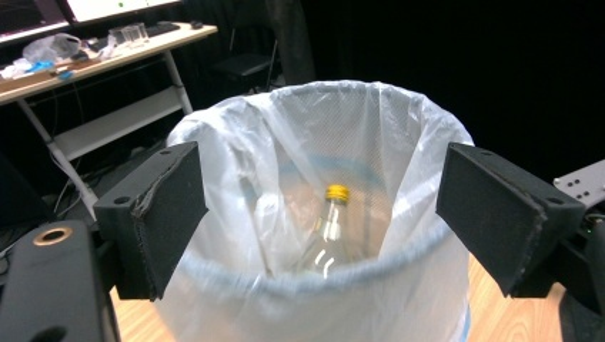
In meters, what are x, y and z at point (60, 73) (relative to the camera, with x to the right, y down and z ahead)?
(-0.996, -0.404, 1.263)

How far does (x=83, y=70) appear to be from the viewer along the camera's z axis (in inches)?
50.86

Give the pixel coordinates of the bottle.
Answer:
[327,228]

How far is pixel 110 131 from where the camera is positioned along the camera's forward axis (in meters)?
1.694

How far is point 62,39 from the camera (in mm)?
1374

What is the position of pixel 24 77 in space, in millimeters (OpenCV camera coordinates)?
(-1115, -377, 1235)

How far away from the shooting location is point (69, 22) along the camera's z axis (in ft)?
5.030

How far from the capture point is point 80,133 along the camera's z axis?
1641 mm

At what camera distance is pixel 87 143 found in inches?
64.62

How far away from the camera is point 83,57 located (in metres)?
1.377

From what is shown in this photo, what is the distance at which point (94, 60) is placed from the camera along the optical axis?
1.373 metres
